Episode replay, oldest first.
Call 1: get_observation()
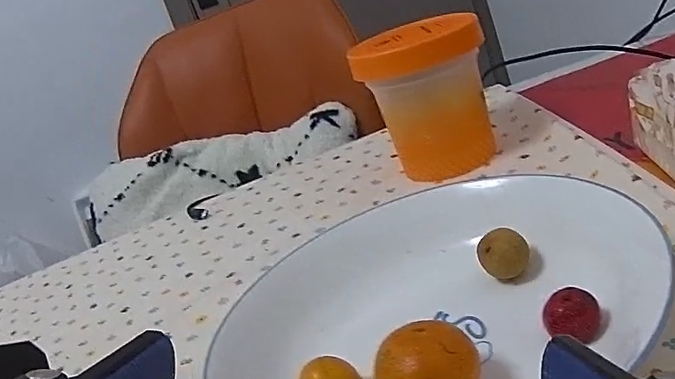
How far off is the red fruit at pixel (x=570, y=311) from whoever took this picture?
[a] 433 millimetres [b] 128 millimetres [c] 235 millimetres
[c] 235 millimetres
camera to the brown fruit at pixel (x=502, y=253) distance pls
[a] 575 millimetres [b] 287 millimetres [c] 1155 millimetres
[b] 287 millimetres
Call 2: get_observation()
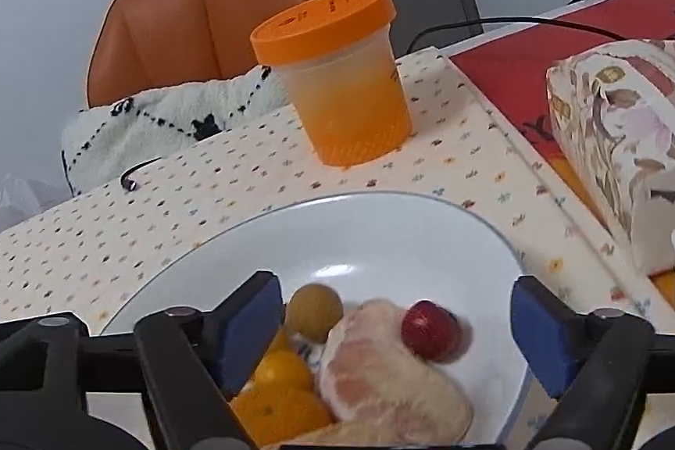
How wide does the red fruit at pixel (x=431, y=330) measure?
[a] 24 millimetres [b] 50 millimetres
[a] 24 millimetres
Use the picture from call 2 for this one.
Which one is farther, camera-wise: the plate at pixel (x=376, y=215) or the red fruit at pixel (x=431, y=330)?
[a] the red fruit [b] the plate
[b] the plate
